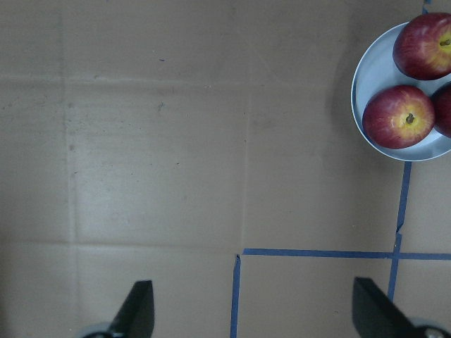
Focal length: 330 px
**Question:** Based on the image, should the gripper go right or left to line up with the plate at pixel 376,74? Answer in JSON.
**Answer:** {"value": "right"}

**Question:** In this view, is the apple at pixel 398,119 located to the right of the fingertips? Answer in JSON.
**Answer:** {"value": true}

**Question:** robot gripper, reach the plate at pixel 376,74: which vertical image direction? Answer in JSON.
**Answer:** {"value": "up"}

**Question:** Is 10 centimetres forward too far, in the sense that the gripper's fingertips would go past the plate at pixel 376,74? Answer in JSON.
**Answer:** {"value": false}

